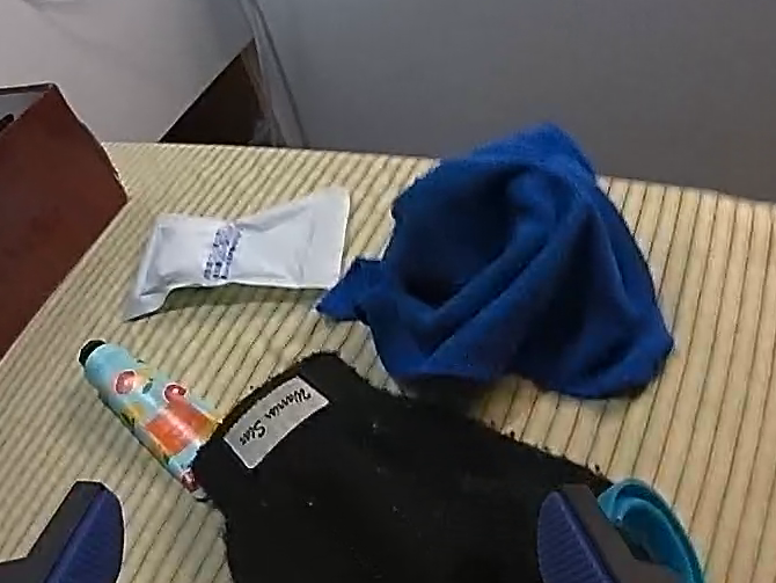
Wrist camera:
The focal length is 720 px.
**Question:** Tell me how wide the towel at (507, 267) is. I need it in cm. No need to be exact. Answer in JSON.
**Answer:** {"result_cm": 12}

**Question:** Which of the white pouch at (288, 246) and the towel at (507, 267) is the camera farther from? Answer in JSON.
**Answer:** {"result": "white pouch"}

